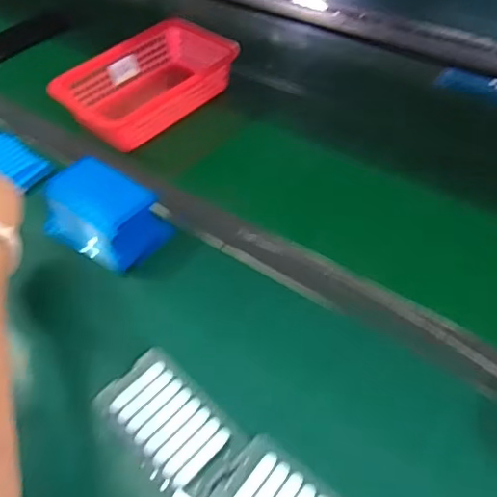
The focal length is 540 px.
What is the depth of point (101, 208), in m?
0.538
